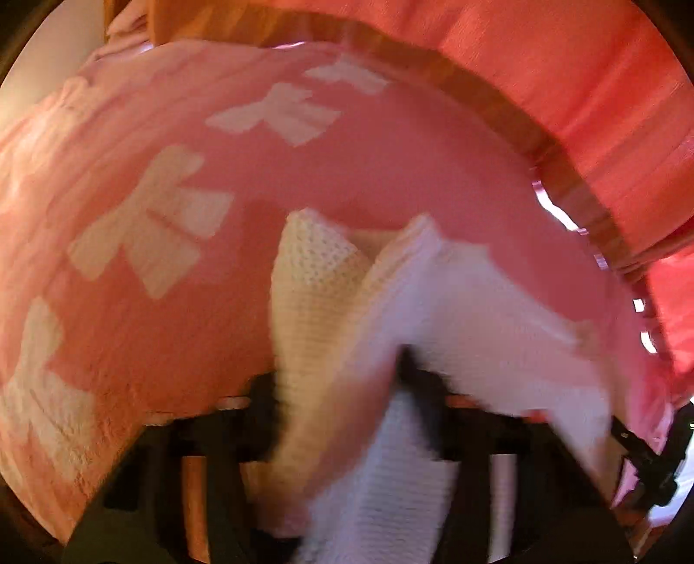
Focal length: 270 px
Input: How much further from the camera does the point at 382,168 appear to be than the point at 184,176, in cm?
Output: Something like 6.1cm.
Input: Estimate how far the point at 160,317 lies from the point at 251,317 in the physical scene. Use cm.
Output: 5.1cm
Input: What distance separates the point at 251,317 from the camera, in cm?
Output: It's 13.0cm away.
